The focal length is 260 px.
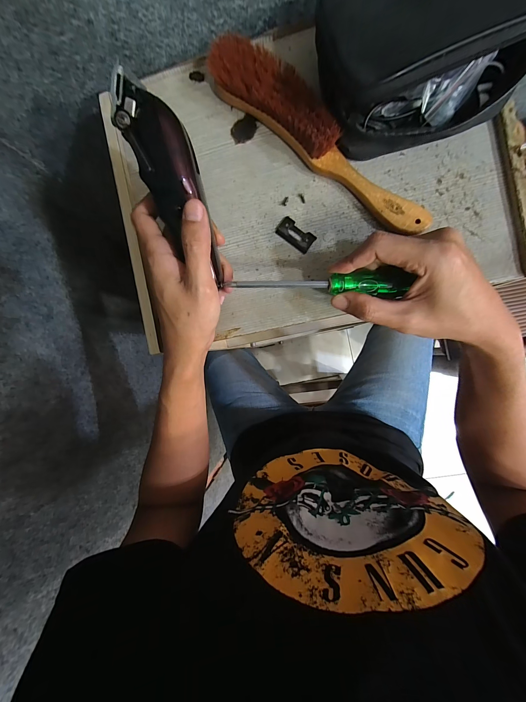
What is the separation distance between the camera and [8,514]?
32.8cm

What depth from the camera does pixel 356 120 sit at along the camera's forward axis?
25.8 centimetres

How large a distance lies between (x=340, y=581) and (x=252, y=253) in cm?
31.3

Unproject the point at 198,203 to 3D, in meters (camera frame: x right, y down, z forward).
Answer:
(-0.051, -0.117, 0.210)

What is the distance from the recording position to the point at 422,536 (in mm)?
245

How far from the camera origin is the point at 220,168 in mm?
293

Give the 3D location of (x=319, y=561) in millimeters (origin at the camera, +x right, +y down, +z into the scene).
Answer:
(50, 185, 234)

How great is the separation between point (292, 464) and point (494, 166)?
16.46 inches

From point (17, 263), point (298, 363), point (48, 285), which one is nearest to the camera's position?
point (17, 263)

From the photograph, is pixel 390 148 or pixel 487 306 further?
pixel 390 148

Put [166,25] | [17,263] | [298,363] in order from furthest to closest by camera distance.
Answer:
[298,363] → [17,263] → [166,25]

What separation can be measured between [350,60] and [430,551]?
40.5cm

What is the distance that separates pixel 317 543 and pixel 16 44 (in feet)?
1.924

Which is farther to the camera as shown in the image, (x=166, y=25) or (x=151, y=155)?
(x=166, y=25)

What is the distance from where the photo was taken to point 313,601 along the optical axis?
201mm

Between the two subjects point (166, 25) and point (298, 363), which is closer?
point (166, 25)

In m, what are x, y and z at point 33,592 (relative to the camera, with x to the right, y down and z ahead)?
(-0.292, 0.307, 0.337)

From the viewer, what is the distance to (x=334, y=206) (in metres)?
0.278

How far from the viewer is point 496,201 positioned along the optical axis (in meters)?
0.257

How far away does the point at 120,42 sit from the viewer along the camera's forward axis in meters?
0.287

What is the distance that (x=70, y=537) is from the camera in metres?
0.397

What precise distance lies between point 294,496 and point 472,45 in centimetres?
41.6

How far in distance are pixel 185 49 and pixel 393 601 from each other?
571 mm
